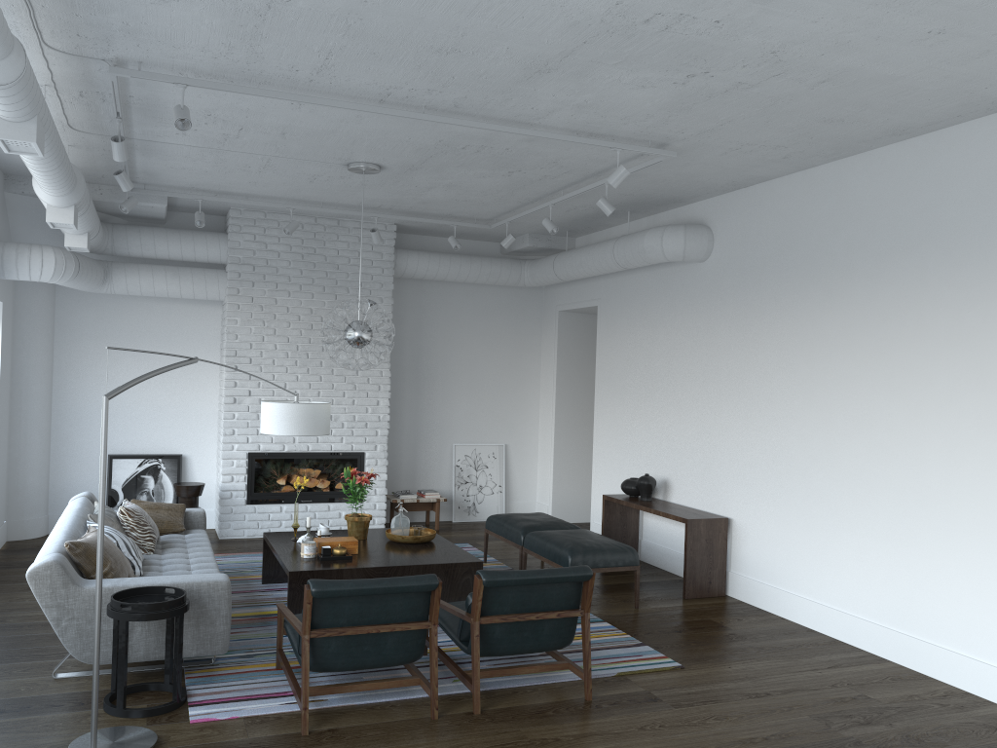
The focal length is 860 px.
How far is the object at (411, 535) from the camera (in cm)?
655.4
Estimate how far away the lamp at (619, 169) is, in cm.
548.5
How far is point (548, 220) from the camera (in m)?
7.32
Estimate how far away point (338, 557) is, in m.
5.83
